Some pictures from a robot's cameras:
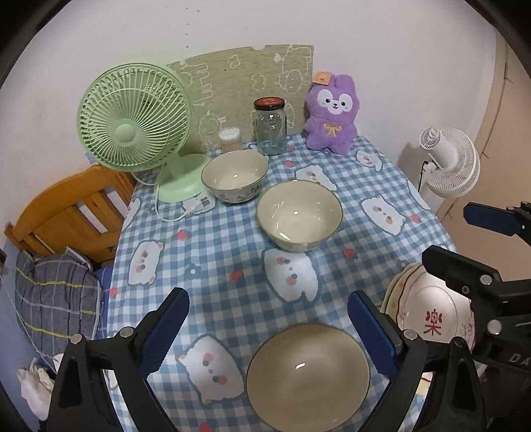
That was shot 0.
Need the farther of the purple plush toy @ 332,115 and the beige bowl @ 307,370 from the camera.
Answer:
the purple plush toy
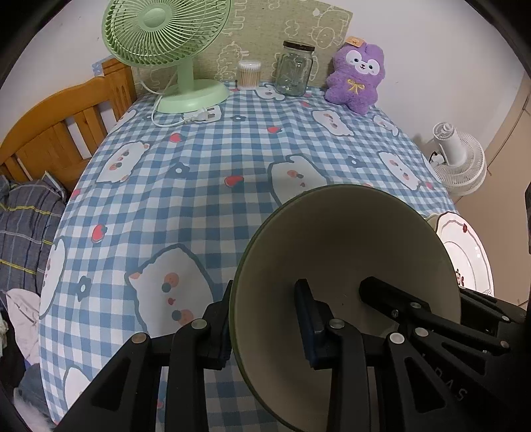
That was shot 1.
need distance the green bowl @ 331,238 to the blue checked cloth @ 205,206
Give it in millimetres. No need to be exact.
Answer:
147 mm
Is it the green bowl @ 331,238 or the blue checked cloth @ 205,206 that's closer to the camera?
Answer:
the green bowl
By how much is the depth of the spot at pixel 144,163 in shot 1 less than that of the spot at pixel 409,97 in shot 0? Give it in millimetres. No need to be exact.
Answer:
230 mm
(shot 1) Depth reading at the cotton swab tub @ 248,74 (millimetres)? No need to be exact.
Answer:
363 mm
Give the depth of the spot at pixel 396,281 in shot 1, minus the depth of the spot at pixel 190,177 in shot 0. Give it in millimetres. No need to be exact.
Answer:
-322 mm
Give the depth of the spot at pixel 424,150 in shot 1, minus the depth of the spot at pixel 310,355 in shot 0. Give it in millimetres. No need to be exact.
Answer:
486 mm
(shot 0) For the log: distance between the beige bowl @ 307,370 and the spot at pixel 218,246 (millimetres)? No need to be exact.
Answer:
245 mm
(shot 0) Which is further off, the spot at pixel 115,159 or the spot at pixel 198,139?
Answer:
the spot at pixel 198,139
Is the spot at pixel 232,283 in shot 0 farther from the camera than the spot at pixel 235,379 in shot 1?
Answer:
yes
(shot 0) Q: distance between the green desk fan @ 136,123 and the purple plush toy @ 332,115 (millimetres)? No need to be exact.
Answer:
423 mm
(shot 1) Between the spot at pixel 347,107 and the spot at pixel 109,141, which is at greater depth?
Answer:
the spot at pixel 347,107
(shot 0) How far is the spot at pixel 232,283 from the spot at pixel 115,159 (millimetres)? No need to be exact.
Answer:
300 mm
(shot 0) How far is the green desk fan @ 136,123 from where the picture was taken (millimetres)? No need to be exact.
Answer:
228 mm
